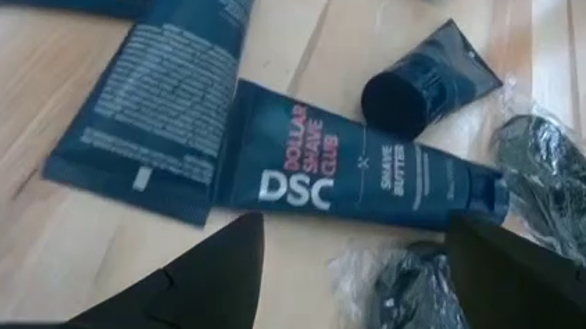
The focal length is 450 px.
point (x=117, y=314) camera depth (centimetres) ... 6.2
Euclidean distance point (x=333, y=314) to point (x=488, y=6) (centimetres) ... 21.9
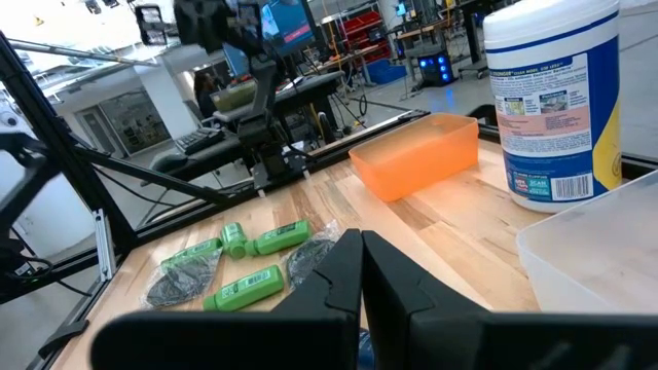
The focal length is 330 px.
point (x=583, y=162) camera depth (centimetres) ... 32.1
Euclidean distance point (x=429, y=23) to point (x=23, y=353) (centimetres) ... 469.1
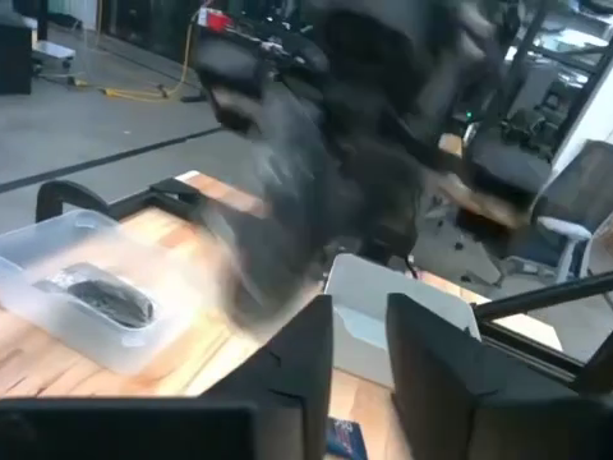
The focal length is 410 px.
point (x=521, y=266) camera depth (centimetres) ... 206.6
Euclidean distance point (x=68, y=170) to point (x=173, y=65) (centimetres) ... 310.9
